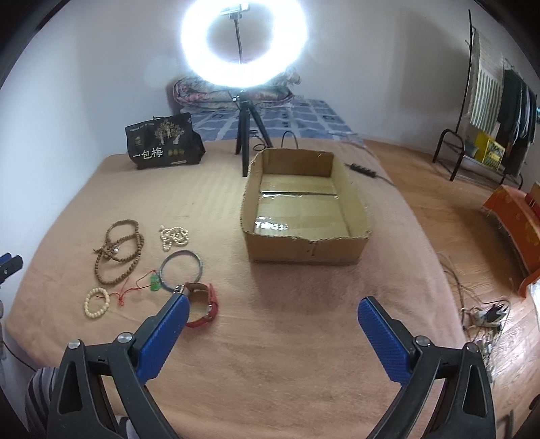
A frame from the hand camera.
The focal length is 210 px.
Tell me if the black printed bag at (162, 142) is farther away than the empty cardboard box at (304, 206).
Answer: Yes
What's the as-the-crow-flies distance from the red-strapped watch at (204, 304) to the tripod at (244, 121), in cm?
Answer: Roughly 39.1 centimetres
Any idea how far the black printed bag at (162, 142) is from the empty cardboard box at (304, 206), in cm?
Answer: Roughly 42.8 centimetres
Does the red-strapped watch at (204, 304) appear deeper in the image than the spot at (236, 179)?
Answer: No
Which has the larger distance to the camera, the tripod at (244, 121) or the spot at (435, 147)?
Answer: The spot at (435, 147)
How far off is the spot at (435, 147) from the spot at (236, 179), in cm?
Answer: Roughly 215.8 centimetres
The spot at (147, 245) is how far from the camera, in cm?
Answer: Roughly 31.6 centimetres
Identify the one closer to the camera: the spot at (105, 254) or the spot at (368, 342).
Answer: The spot at (368, 342)
